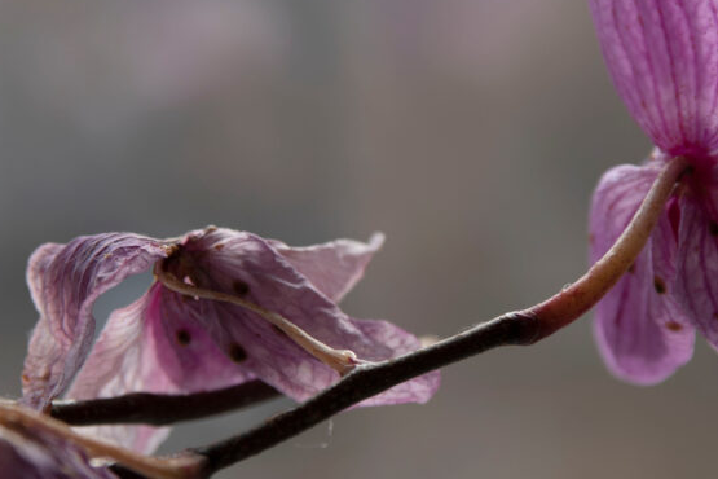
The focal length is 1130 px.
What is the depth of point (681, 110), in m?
0.153
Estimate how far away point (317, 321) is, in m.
0.153
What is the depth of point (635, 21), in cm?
15.3
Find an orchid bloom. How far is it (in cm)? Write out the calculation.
Pixel: (202, 324)
Edges: (35, 328), (410, 333)
Size in pixels = sqrt((410 - 35)^2 + (333 - 328)^2) = 375 px
Physical size ≈ 5.2 cm
Distance = focal length * physical size / size in pixels = 1130 * 5.2 / 375 = 15.7 cm
